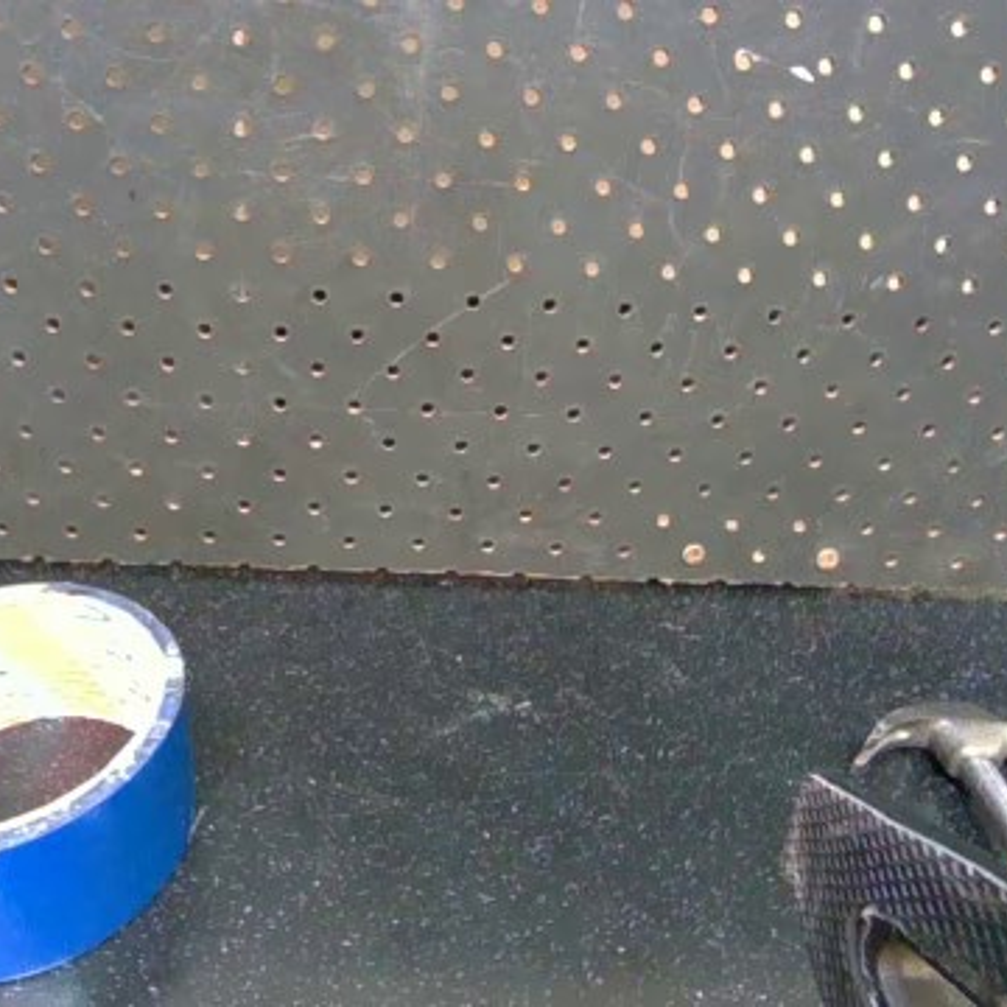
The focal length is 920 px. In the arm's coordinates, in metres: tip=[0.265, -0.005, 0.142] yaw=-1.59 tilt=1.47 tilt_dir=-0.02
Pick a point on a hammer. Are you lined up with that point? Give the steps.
Hammer: at (974, 742)
Where the gripper would land, going straight down: below the picture
Offset right in the picture ~ 0.183 m
Offset up in the picture ~ 0.124 m
Picture right, in the arm's axes = (cos(yaw), sin(yaw)) = (cos(-1.59), sin(-1.59)) = (-0.019, -1.000)
Picture up, in the arm's axes = (-sin(yaw), cos(yaw)) = (1.000, -0.019)
Move = offset right * picture right + offset up * picture up = 0.183 * (-0.019, -1.000) + 0.124 * (1.000, -0.019) = (0.121, -0.185) m
Goal = tip + move = (0.265, -0.005) + (0.121, -0.185) = (0.386, -0.190) m
Distance to move = sqrt(0.121**2 + (-0.185)**2) = 0.221 m
Lined up (within 0.02 m)? 0.221 >= 0.02, so no
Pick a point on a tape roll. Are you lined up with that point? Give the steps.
Tape roll: at (4, 700)
Where the gripper would land, going straight down: below the picture
Offset right in the picture ~ -0.105 m
Offset up in the picture ~ 0.125 m
Picture right, in the arm's axes = (cos(yaw), sin(yaw)) = (cos(-1.59), sin(-1.59)) = (-0.019, -1.000)
Picture up, in the arm's axes = (-sin(yaw), cos(yaw)) = (1.000, -0.019)
Move = offset right * picture right + offset up * picture up = -0.105 * (-0.019, -1.000) + 0.125 * (1.000, -0.019) = (0.127, 0.103) m
Goal = tip + move = (0.265, -0.005) + (0.127, 0.103) = (0.392, 0.098) m
Distance to move = sqrt(0.127**2 + 0.103**2) = 0.164 m
Lined up (within 0.02 m)? 0.164 >= 0.02, so no
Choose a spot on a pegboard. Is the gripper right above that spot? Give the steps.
Pegboard: at (558, 289)
Where the gripper would land, going straight down: below the picture
Offset right in the picture ~ 0.059 m
Offset up in the picture ~ 0.227 m
Picture right, in the arm's axes = (cos(yaw), sin(yaw)) = (cos(-1.59), sin(-1.59)) = (-0.019, -1.000)
Picture up, in the arm's axes = (-sin(yaw), cos(yaw)) = (1.000, -0.019)
Move = offset right * picture right + offset up * picture up = 0.059 * (-0.019, -1.000) + 0.227 * (1.000, -0.019) = (0.226, -0.063) m
Goal = tip + move = (0.265, -0.005) + (0.226, -0.063) = (0.491, -0.068) m
Distance to move = sqrt(0.226**2 + (-0.063)**2) = 0.235 m
Lined up (within 0.02 m)? 0.235 >= 0.02, so no
